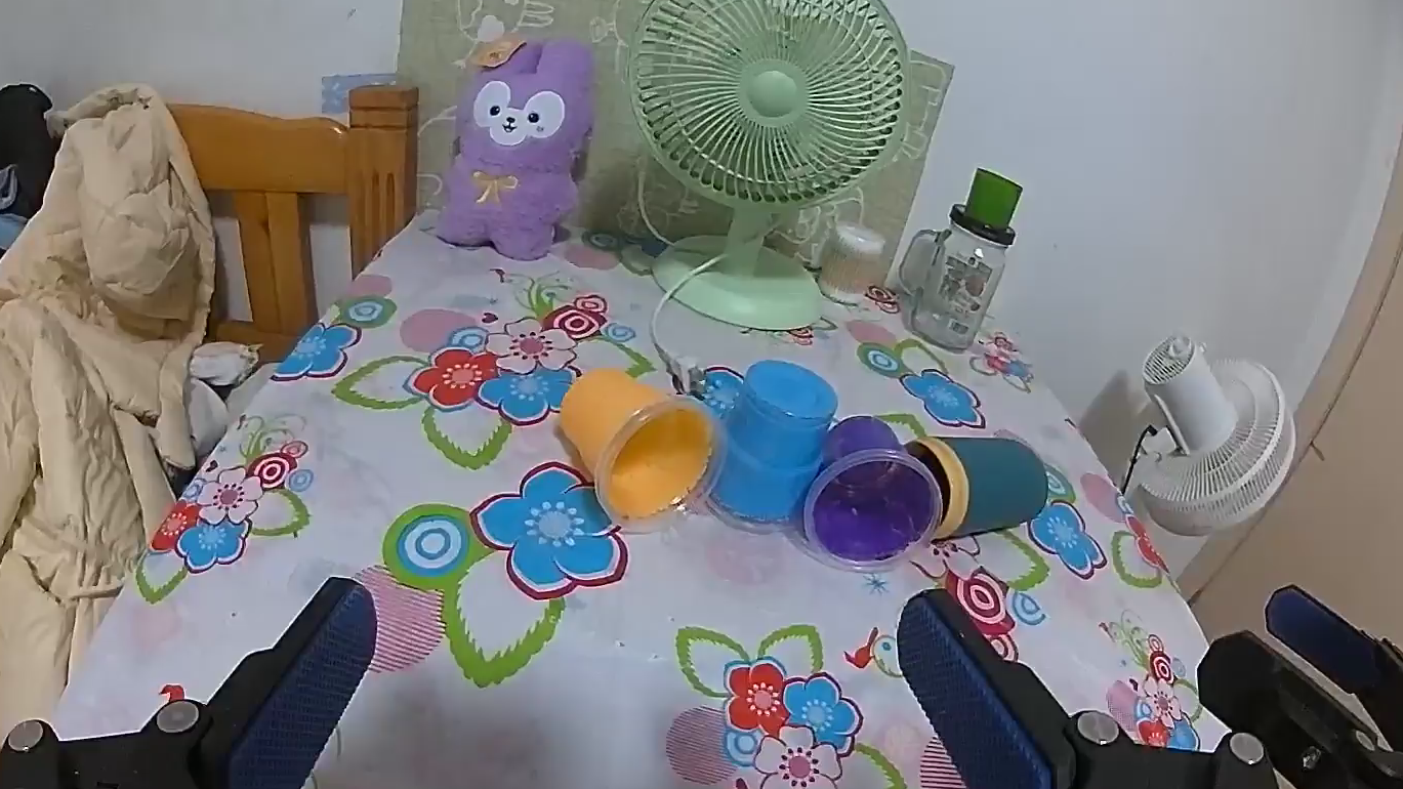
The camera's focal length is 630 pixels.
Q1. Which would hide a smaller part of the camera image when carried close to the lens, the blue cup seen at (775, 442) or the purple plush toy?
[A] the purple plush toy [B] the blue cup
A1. B

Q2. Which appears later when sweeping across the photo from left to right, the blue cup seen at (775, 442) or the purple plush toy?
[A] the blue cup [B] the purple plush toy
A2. A

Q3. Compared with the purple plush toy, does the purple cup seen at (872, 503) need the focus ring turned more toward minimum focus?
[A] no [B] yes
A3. B

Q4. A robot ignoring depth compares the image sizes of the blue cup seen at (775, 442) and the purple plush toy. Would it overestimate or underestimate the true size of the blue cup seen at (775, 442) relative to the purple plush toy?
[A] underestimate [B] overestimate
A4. B

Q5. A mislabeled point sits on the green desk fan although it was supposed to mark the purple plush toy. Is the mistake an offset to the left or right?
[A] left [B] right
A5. B

